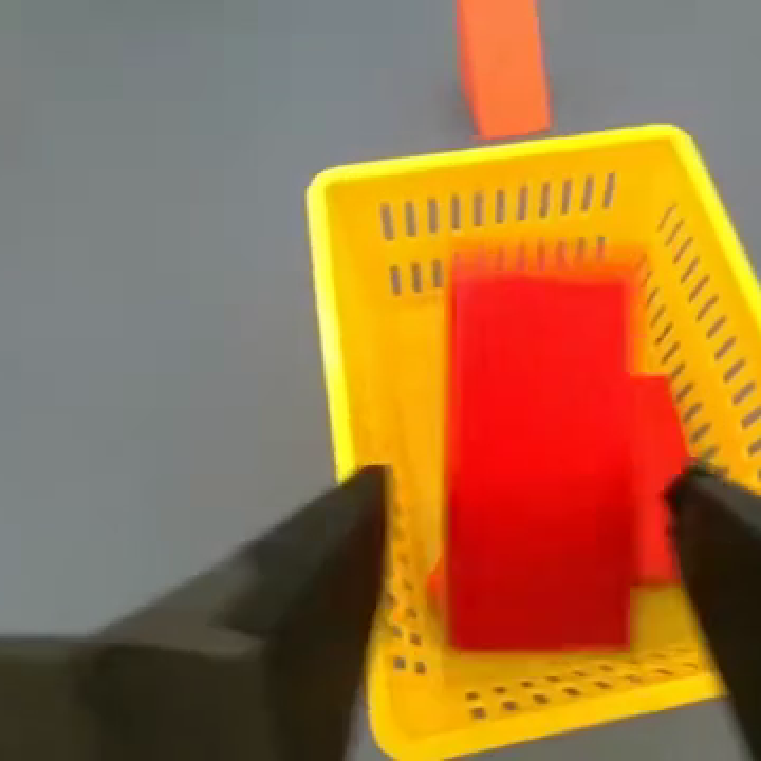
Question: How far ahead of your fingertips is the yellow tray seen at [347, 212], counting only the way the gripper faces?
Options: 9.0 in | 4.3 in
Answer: 4.3 in

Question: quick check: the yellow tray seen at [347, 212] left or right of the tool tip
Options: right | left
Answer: left

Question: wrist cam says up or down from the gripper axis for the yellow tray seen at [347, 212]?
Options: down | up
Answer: up

